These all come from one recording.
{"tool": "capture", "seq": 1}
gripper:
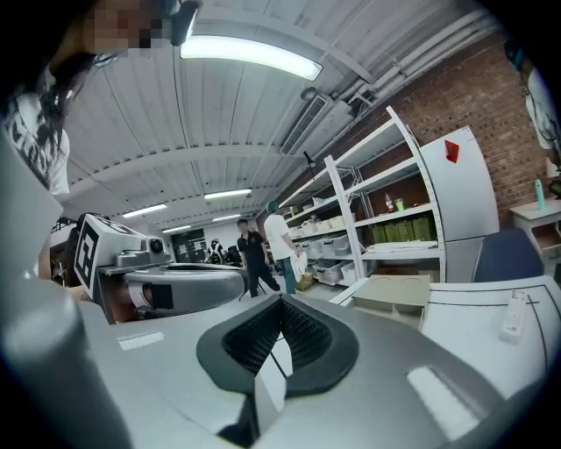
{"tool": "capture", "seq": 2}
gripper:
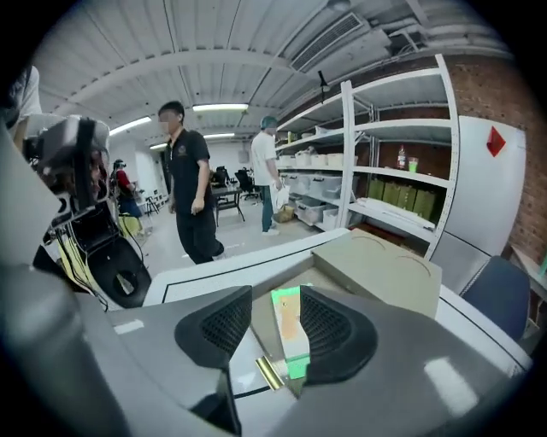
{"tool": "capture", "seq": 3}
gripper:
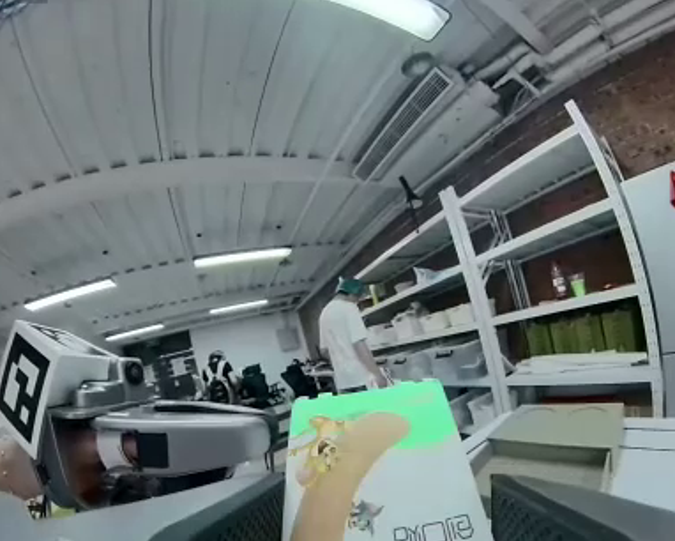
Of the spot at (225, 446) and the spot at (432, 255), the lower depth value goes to the spot at (225, 446).
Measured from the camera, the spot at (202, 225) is 10 ft away.
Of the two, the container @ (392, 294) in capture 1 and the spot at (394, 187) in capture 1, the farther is the spot at (394, 187) in capture 1.
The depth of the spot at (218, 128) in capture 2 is 14 ft.
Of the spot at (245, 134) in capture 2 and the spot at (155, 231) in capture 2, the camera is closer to the spot at (155, 231) in capture 2.
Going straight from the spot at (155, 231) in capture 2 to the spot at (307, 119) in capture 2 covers 12 ft.
